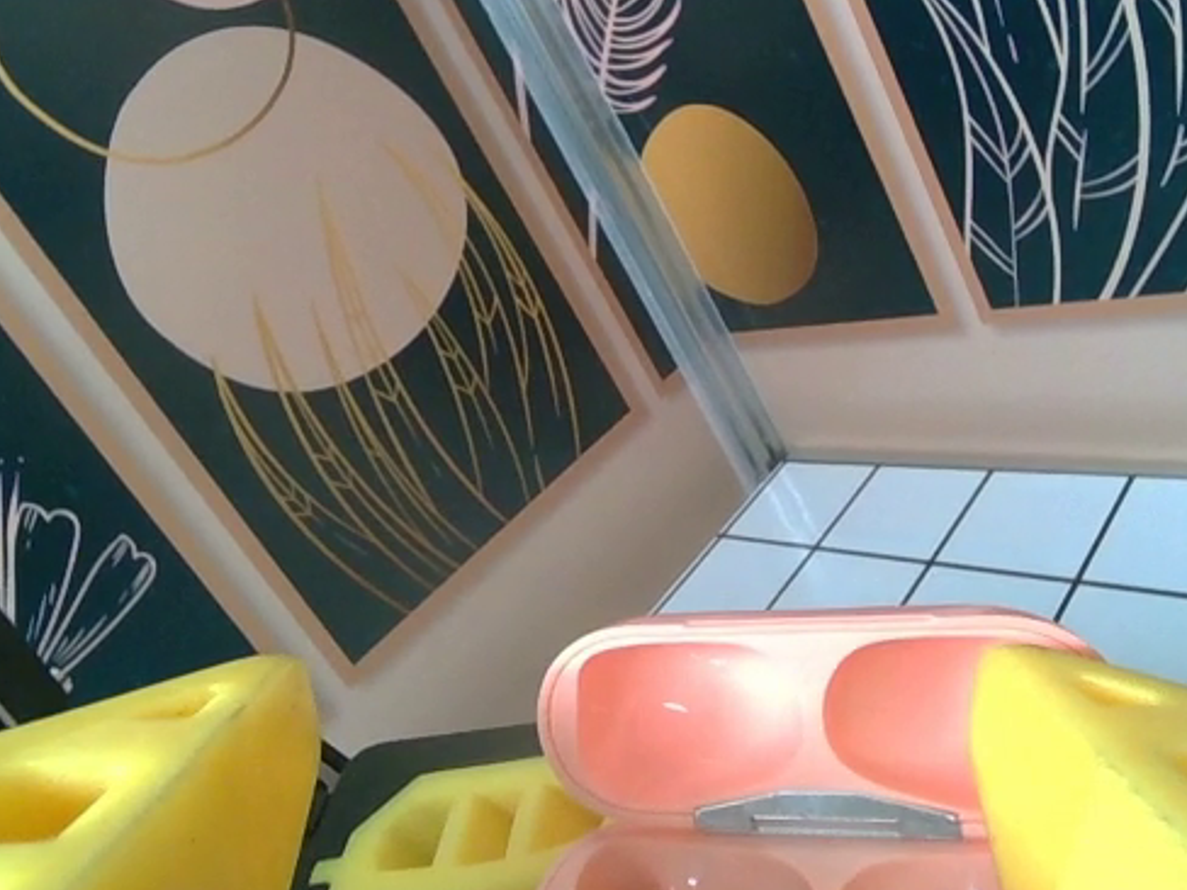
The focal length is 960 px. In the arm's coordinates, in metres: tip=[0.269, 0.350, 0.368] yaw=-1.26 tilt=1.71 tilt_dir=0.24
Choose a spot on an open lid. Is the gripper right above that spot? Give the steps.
Open lid: at (794, 708)
Spot straight below the gripper: (745, 861)
Offset right in the picture ≈ 0.011 m
Offset up in the picture ≈ 0.008 m
Picture right, in the arm's axes = (cos(yaw), sin(yaw)) = (cos(-1.26), sin(-1.26)) = (0.306, -0.952)
Picture up, in the arm's axes = (-sin(yaw), cos(yaw)) = (0.952, 0.306)
Move = offset right × picture right + offset up × picture up = 0.011 × (0.306, -0.952) + 0.008 × (0.952, 0.306) = (0.011, -0.008) m
New position = tip + move = (0.269, 0.350) + (0.011, -0.008) = (0.280, 0.342) m
Length of the move = √(0.011² + (-0.008)²) = 0.014 m
Lined up (within 0.02 m)? 0.014 < 0.02, so yes
